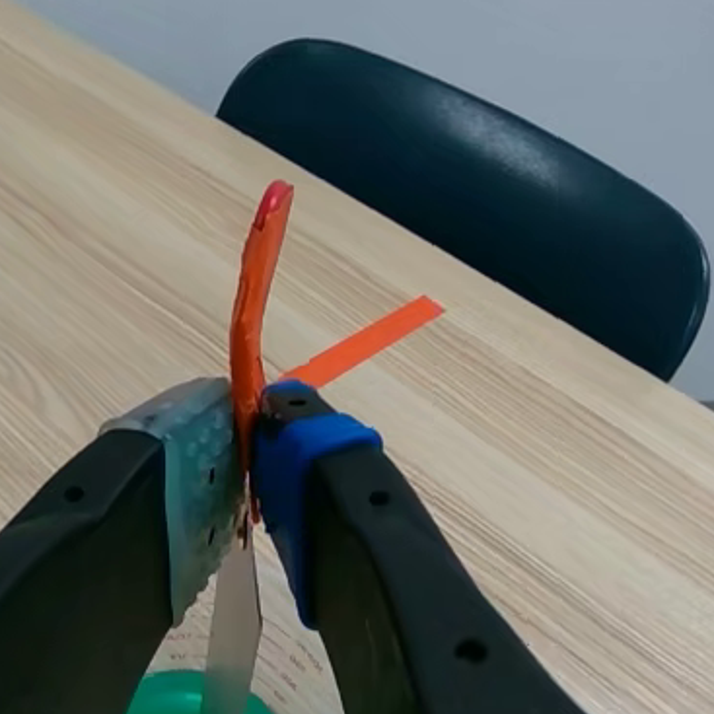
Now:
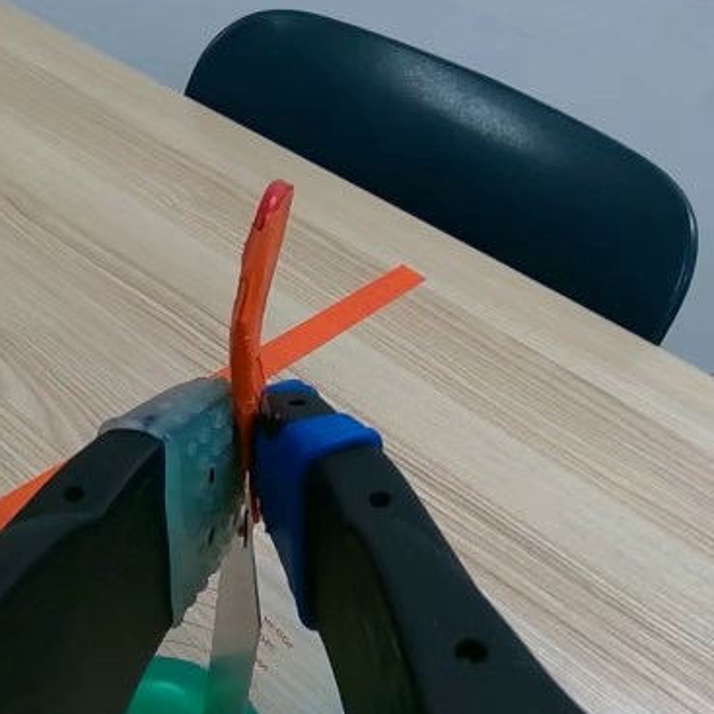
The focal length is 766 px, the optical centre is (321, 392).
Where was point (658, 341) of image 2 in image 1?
[668, 378]
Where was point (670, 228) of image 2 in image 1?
[683, 268]
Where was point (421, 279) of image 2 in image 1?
[441, 310]
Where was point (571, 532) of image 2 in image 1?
[579, 563]
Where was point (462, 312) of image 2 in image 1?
[480, 344]
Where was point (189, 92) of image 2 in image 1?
[221, 115]
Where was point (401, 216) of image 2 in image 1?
[424, 246]
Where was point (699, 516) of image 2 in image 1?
[702, 553]
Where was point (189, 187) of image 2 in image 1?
[220, 211]
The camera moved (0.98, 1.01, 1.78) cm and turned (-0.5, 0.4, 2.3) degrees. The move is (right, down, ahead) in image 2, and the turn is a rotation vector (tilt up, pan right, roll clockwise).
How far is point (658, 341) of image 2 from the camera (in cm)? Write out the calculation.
In image 1: (668, 378)
Lens distortion: small
With the camera's turn undone = (668, 378) rotated by (0.5, -0.4, -2.3) degrees = (661, 358)
Disparity in y = 358 - 341 = 17 px
Pixels from centre = 358 - 392 = -34 px
Depth = (focal length * move down - pixels from centre * move ahead) / disparity = (766 * 1.01 - (-34) * 1.78) / 17 = (773.66 - (-60.52)) / 17 = 834.18 / 17 = 49.1 cm
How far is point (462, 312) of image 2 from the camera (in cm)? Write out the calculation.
In image 1: (480, 344)
Lens distortion: small
With the camera's turn undone = (480, 344) rotated by (0.5, -0.4, -2.3) degrees = (472, 331)
Disparity in y = 331 - 312 = 19 px
Pixels from centre = 331 - 392 = -61 px
Depth = (focal length * move down - pixels from centre * move ahead) / disparity = (766 * 1.01 - (-61) * 1.78) / 19 = (773.66 - (-108.58)) / 19 = 882.24 / 19 = 46.4 cm
